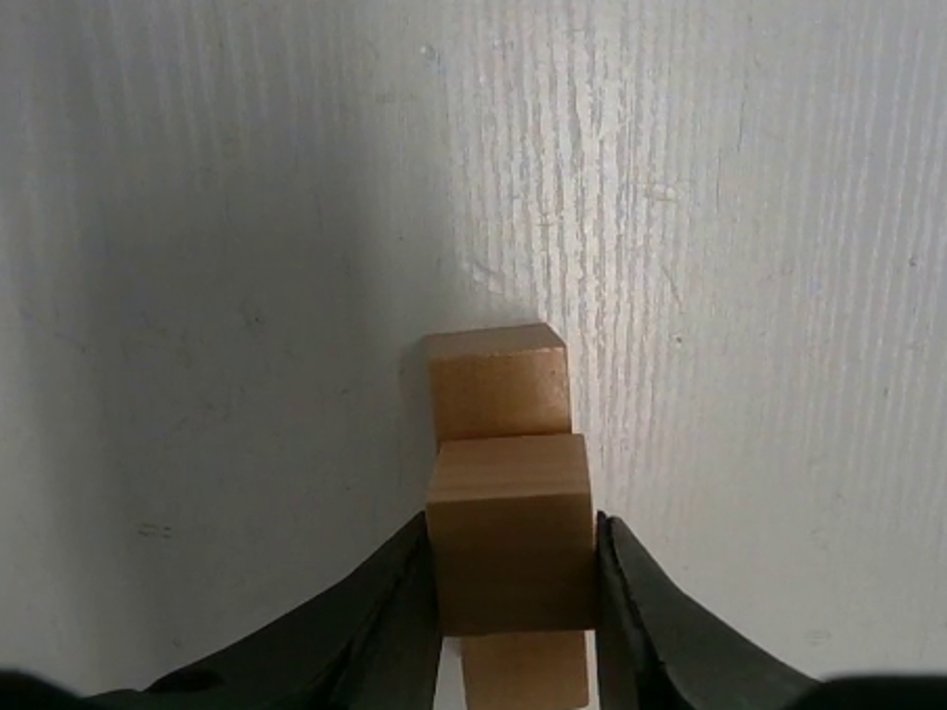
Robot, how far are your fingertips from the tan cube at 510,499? The separation between the fingertips and the tan cube at 510,499 measures 1.1 in.
